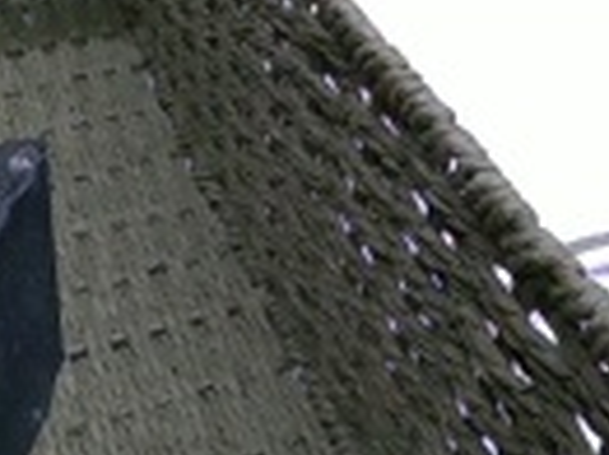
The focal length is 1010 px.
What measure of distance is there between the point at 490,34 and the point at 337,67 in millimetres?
225

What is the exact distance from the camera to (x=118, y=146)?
34.7 centimetres

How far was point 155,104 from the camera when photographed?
0.36 meters

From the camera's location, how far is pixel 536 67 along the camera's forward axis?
402 mm

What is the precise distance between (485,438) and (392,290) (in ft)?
0.13

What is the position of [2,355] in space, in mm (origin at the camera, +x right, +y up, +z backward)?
(-27, -12, -92)

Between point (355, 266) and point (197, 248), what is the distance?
9.7 centimetres

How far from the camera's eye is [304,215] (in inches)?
9.80

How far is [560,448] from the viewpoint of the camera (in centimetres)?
16.2

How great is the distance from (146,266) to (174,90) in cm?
7.2

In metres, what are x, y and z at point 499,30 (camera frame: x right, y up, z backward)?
(0.082, 0.083, -0.420)

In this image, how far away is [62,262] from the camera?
12.05 inches

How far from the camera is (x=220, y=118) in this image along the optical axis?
30.3cm

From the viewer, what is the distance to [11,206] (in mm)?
95

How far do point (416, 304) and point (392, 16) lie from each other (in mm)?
246

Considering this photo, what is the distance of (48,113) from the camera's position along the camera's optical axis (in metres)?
0.36

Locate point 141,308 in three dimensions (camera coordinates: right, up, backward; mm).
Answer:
(-47, -23, -294)
